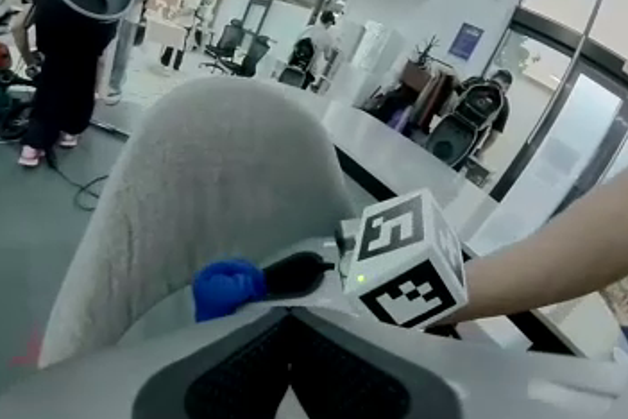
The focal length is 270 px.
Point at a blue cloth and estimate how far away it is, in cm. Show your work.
Location: (224, 287)
Opposite edges: (193, 296), (263, 279)
Apparent size = √((263 − 193)² + (296 − 279)²) = 72 px
True size ≈ 6.5 cm
Depth = focal length × true size / apparent size = 270 × 6.5 / 72 = 24.4 cm
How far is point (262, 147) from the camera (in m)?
0.34
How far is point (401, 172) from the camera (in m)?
0.55
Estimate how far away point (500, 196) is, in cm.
285.6
